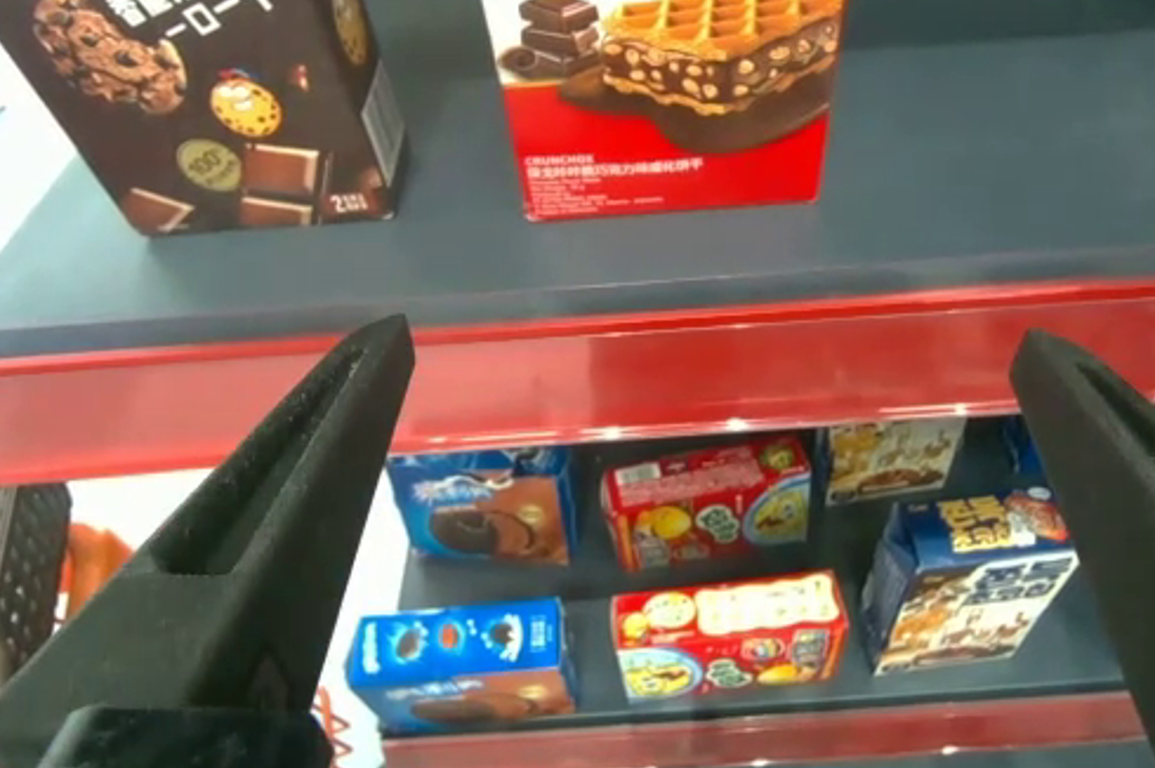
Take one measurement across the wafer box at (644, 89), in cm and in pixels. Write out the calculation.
Actual span ≈ 9.7 cm
Opposite edges: (505, 89), (830, 89)
Span in pixels = 830 − 505 = 325 px
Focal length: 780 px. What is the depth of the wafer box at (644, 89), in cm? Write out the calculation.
Distance = focal length × actual span / span in pixels = 780 × 9.7 / 325 = 23.3 cm
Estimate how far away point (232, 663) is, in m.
0.074
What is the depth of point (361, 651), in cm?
47.4
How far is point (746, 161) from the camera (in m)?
0.248
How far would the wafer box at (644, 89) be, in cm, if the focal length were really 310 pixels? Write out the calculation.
Distance = focal length × actual span / span in pixels = 310 × 9.7 / 325 = 9.3 cm
